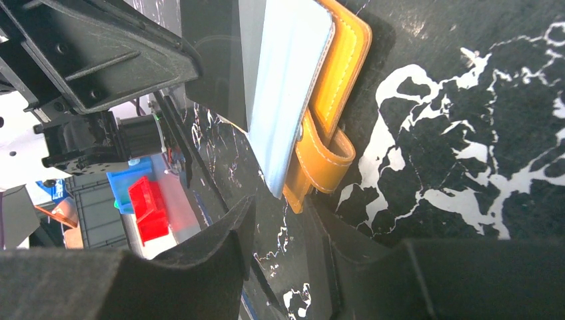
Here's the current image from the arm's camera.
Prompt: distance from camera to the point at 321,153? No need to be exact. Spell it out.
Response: One hundred ten millimetres.

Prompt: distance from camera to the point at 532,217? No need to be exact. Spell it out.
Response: Sixty-nine millimetres.

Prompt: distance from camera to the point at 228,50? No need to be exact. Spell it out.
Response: One hundred fifty-three millimetres.

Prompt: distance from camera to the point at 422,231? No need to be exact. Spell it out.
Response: Ninety-eight millimetres.

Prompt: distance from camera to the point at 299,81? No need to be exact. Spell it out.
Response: One hundred nine millimetres.

